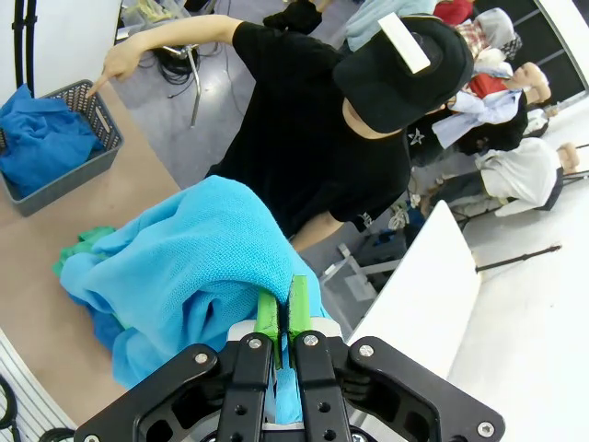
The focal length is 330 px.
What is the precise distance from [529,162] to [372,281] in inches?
68.58

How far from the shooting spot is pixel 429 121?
214.0cm

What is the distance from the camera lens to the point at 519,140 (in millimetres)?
1891

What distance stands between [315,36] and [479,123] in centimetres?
199.3

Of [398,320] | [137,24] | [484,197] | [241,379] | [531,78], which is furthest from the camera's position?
[484,197]

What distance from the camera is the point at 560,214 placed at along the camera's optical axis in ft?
7.921

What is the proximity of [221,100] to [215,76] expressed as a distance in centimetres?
21.9

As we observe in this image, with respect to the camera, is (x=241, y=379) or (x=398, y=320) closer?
(x=241, y=379)

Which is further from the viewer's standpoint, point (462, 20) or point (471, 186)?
point (471, 186)

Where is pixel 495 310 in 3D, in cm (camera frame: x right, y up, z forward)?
(149.8, -60.7, 212.4)

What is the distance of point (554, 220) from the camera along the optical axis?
7.912ft

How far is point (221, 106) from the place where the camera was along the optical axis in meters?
2.153

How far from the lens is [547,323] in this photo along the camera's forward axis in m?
1.636

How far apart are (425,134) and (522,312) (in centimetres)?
146.0

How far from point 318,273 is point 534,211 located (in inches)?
94.90

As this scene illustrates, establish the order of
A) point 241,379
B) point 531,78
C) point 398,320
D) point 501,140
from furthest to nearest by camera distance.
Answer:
point 501,140, point 531,78, point 398,320, point 241,379

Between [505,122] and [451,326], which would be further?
[505,122]

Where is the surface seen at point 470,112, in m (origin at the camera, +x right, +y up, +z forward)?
(1.094, 0.720, 1.786)

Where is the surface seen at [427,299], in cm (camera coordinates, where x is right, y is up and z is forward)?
(60.0, -31.8, 140.3)

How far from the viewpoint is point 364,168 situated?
0.670 m

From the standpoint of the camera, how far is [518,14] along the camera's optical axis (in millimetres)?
3902

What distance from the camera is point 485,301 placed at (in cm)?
230.0

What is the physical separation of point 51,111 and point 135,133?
0.264 metres
